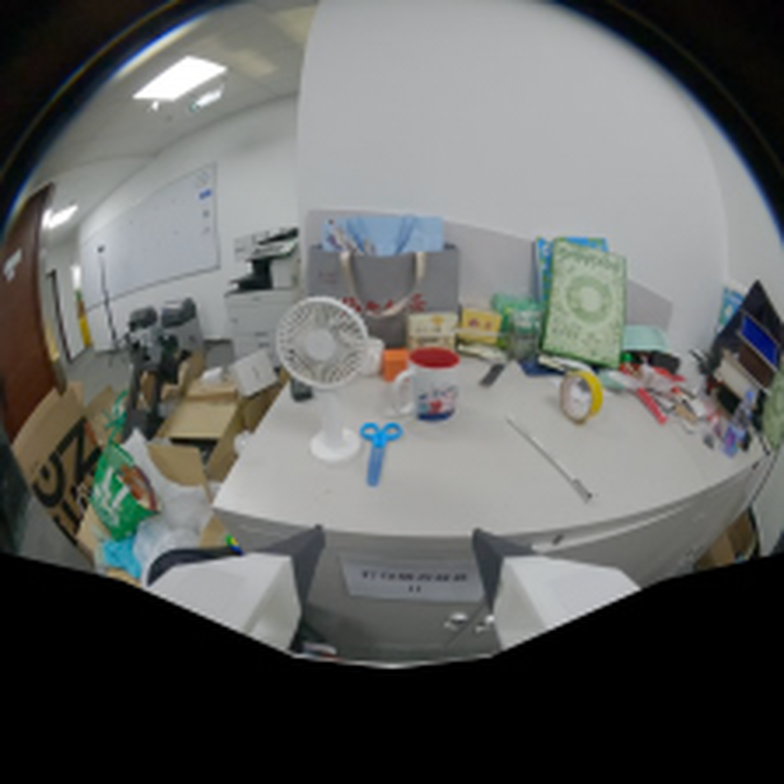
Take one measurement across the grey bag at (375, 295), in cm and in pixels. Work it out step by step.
True span ≈ 33.4 cm
Opposite edges: (309, 295), (456, 295)
Apparent span = 456 − 309 = 147 px
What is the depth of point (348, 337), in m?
0.35
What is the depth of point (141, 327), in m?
2.44
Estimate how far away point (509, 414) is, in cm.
49.6
